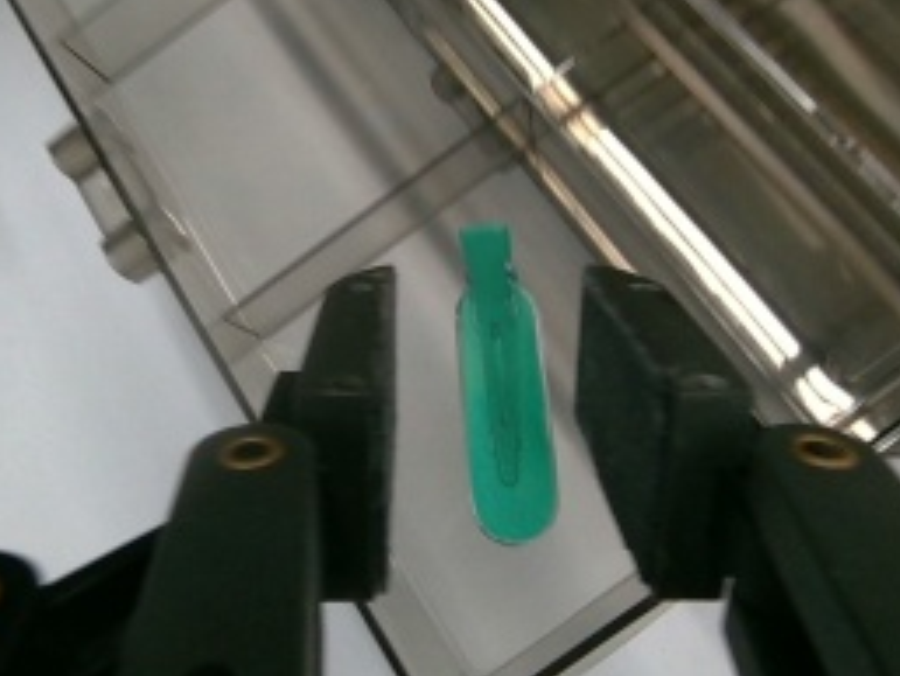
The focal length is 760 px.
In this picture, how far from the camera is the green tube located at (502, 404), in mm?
~112 millimetres
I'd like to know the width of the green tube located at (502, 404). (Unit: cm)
~1.2 centimetres
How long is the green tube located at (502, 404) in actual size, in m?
~0.045 metres
